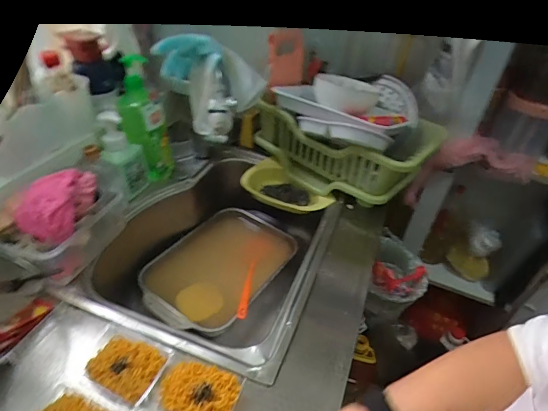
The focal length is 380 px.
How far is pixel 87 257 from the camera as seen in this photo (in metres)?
0.653

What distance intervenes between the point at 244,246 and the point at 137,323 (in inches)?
15.23

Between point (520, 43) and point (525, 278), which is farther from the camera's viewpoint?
point (525, 278)

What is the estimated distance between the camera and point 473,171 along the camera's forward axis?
0.982 metres

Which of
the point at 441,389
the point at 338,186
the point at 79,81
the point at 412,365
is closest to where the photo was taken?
the point at 441,389

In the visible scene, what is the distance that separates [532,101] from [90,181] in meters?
0.997

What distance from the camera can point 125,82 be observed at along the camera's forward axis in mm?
848

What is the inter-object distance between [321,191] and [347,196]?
0.064 meters

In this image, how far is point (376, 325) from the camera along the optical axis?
4.124ft

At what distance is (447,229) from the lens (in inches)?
45.26

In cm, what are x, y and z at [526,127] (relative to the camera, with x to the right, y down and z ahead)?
(59.6, -18.3, 89.8)

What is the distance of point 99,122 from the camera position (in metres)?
0.766

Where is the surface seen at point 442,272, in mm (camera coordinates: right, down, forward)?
(547, 219, 1239)

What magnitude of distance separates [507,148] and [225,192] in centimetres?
72.9

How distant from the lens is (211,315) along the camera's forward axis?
84.4 centimetres

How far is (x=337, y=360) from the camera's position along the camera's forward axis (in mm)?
1560

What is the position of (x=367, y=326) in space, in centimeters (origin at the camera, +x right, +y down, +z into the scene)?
(30.7, 39.7, 124.8)

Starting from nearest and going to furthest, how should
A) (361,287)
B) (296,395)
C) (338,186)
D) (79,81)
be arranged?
(79,81), (338,186), (361,287), (296,395)

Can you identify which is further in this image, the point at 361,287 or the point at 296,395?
the point at 296,395

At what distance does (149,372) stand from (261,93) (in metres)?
0.676

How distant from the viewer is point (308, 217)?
3.171ft

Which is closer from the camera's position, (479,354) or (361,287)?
(479,354)

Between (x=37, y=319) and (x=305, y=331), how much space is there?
1109 mm
